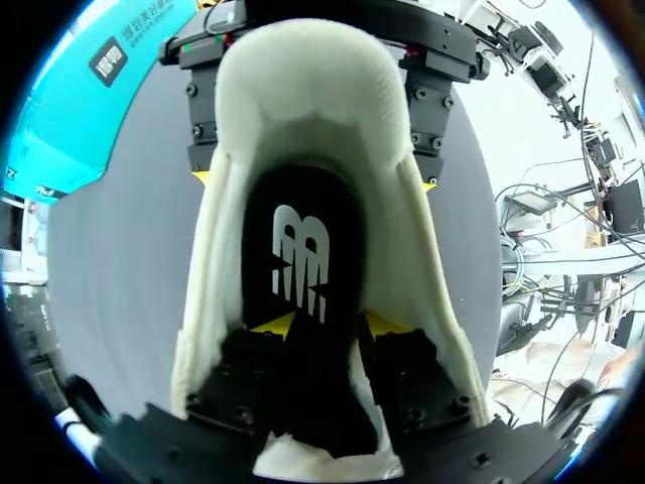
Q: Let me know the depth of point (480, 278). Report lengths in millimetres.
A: About 151 mm from the camera.
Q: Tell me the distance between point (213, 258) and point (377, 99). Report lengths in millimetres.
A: Around 67 mm.
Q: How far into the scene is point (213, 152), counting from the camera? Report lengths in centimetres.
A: It's roughly 8.0 cm from the lens.
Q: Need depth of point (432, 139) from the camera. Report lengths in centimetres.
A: Maybe 8.1 cm.
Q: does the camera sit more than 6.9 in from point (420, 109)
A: No
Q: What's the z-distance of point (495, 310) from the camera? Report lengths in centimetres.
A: Roughly 15.0 cm from the viewpoint.
